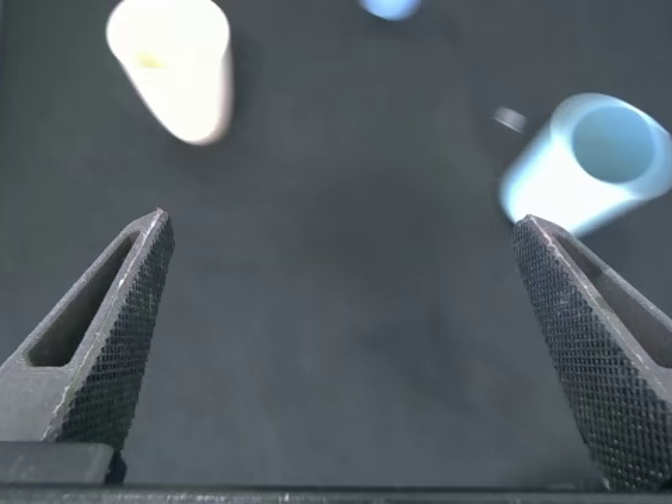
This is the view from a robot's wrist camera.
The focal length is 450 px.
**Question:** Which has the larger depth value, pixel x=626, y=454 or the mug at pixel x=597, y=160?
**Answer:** the mug at pixel x=597, y=160

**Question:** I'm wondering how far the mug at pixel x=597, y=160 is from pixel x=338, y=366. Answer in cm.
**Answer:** roughly 25.3 centimetres

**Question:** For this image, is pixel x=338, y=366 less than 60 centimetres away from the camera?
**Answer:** yes

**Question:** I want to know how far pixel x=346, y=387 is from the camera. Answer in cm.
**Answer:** roughly 32.8 centimetres

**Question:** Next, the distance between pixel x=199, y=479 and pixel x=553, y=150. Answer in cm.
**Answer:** roughly 32.2 centimetres

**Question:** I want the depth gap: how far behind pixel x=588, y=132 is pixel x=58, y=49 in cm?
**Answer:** roughly 6.9 centimetres

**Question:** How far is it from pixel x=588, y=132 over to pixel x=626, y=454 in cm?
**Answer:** roughly 32.9 centimetres

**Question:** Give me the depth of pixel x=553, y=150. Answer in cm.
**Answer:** roughly 31.2 centimetres

